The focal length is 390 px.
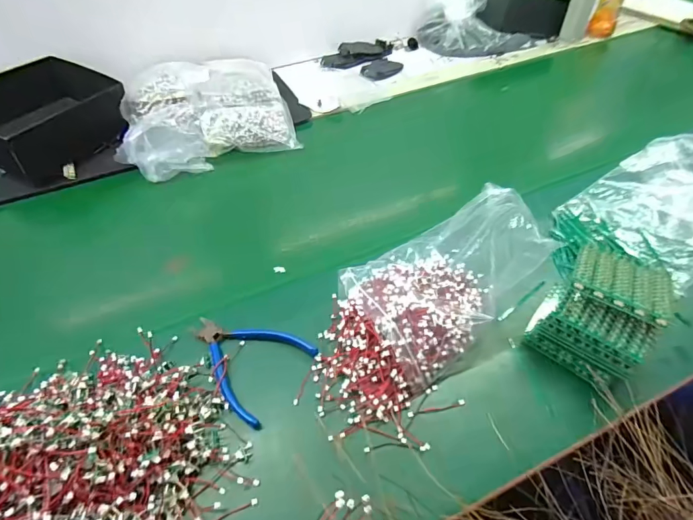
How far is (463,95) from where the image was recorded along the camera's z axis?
93.2cm

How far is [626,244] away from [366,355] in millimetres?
374

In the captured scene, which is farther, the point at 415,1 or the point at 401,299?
the point at 415,1

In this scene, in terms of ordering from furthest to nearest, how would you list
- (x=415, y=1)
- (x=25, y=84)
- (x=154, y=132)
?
1. (x=415, y=1)
2. (x=25, y=84)
3. (x=154, y=132)

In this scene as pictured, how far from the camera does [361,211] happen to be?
1.10 meters

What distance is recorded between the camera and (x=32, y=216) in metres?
0.90

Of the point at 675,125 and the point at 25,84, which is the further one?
the point at 675,125

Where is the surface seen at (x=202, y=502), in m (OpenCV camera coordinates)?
(-0.127, 0.214, 0.344)

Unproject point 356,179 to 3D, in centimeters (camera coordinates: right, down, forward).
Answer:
(2.6, -21.6, 105.1)

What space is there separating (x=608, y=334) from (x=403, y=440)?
0.22 metres

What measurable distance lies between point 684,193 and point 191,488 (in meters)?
0.69

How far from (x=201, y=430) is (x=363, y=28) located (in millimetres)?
1036

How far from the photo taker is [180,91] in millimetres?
777

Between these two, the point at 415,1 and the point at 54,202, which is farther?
the point at 415,1

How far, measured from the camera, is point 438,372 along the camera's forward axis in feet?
1.36

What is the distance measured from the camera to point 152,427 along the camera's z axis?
359 mm

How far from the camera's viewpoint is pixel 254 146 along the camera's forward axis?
73.5cm

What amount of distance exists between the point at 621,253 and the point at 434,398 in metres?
0.32

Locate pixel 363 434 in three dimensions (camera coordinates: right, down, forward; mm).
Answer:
(16, 167, 375)

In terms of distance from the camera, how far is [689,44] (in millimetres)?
1010

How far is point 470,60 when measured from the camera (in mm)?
959

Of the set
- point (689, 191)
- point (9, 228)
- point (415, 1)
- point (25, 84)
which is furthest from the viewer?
point (415, 1)

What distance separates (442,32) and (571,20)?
0.30 meters
